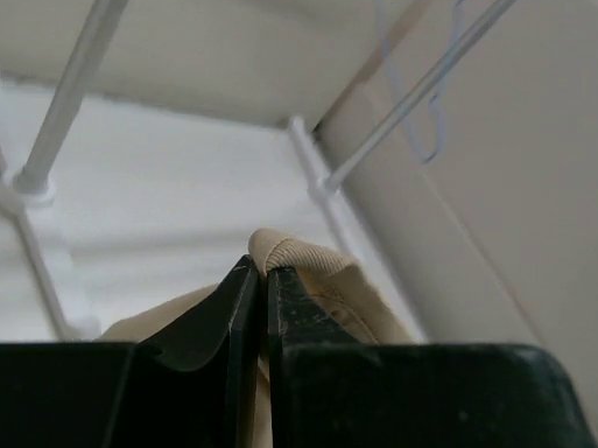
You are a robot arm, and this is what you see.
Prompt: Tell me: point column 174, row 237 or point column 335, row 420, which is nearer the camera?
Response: point column 335, row 420

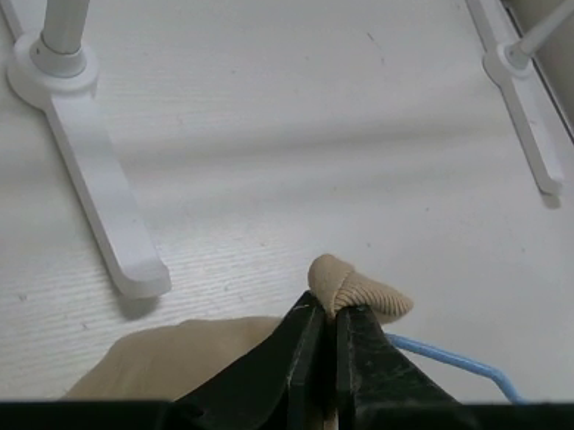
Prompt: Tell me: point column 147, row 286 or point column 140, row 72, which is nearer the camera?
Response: point column 147, row 286

